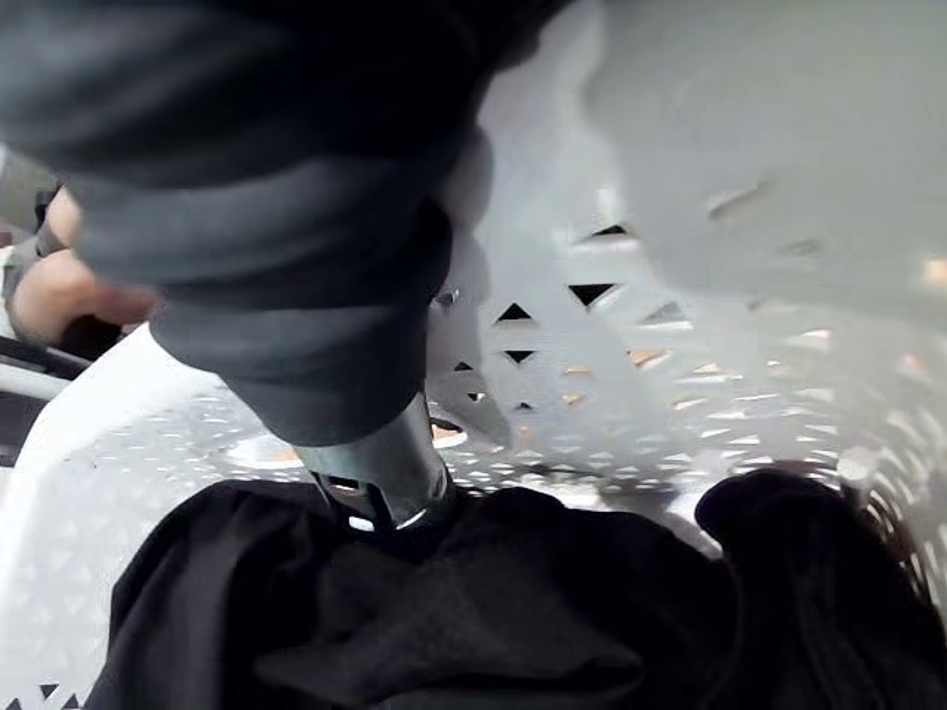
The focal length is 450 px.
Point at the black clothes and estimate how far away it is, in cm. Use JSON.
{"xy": [443, 607], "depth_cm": 10.9}
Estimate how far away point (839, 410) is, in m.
0.091
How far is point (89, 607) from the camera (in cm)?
16.3
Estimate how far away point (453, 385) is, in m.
0.101
